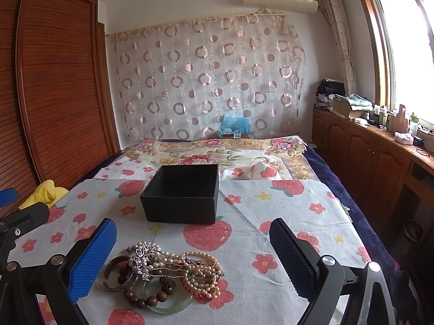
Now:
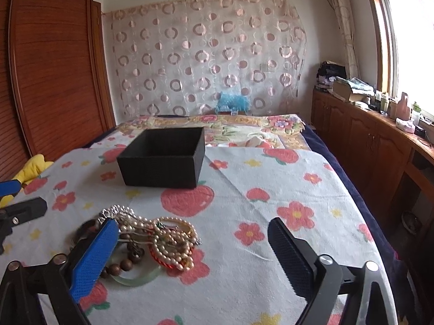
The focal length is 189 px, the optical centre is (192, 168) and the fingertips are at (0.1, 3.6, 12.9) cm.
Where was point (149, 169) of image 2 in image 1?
[172, 208]
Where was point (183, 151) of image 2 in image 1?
[203, 192]
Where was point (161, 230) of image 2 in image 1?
[189, 265]
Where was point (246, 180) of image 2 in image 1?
[258, 213]
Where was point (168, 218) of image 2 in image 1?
[193, 253]
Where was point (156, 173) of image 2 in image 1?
[179, 211]
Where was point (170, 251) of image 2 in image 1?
[199, 282]
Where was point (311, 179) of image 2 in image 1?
[316, 209]
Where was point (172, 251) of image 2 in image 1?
[201, 282]
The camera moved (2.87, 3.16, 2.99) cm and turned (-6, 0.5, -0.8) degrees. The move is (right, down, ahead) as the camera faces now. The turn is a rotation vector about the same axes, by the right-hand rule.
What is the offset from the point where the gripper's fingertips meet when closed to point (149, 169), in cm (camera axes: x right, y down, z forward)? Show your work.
Same point in image 1: (172, 208)
Lens distortion: small
Without the rotation = (172, 208) rotated by (6, -0.5, 0.8) degrees = (170, 187)
Disparity in x = 170 - 149 = 21 px
Pixels from centre = 170 - 192 = -22 px
Depth = (focal length * move right - pixels from centre * move ahead) / disparity = (189 * 2.87 - (-22) * 2.99) / 21 = (542.43 - (-65.78)) / 21 = 608.21 / 21 = 29.0 cm
Right of the camera ~ -6.8 cm
Down from the camera ~ 0.3 cm
Offset = (right, down, depth) - fingertips = (-6.8, 0.3, 29.0) - (0.1, 3.6, 12.9) = (-6.9, -3.3, 16.1) cm
Between the fingers? no
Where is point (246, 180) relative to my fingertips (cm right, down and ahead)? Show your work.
Same point in image 1: (258, 213)
Lens distortion: too large to triangulate
Estimated depth ~ 30.2 cm
Right of the camera ~ 8.8 cm
Down from the camera ~ 2.0 cm
Offset = (right, down, depth) - fingertips = (8.8, 2.0, 30.2) - (0.1, 3.6, 12.9) = (8.7, -1.6, 17.3) cm
Between the fingers? no
